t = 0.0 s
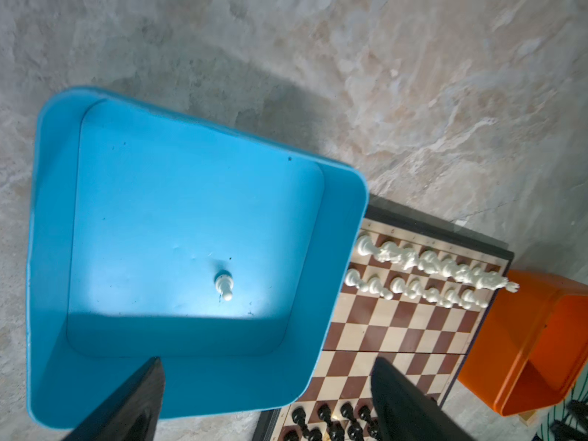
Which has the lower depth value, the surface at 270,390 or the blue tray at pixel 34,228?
blue tray at pixel 34,228

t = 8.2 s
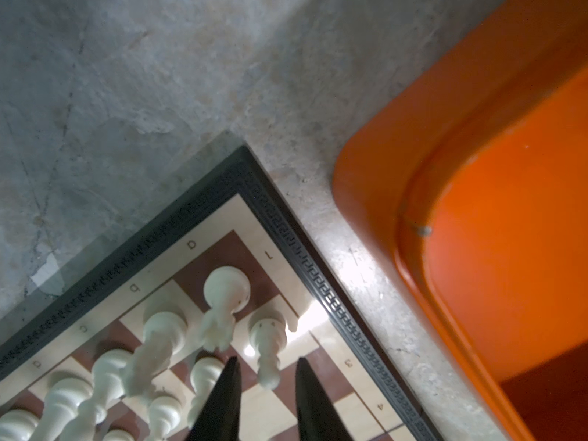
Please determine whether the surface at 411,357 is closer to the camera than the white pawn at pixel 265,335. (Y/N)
N

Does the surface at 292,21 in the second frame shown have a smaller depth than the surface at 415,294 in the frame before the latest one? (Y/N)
Y

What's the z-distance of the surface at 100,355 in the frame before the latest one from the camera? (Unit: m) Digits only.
0.180

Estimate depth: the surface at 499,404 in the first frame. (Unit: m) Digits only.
0.363

